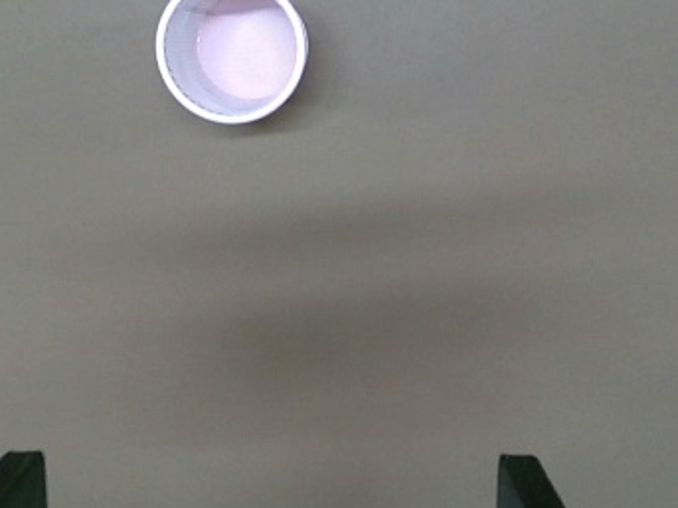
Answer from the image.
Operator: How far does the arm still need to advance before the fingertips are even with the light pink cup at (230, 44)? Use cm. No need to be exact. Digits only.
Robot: 40
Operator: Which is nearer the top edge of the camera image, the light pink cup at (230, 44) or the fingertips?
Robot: the light pink cup at (230, 44)
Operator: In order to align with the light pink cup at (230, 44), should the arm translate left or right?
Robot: left
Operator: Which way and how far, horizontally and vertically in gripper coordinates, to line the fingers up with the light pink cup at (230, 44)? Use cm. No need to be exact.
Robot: left by 6, up by 13
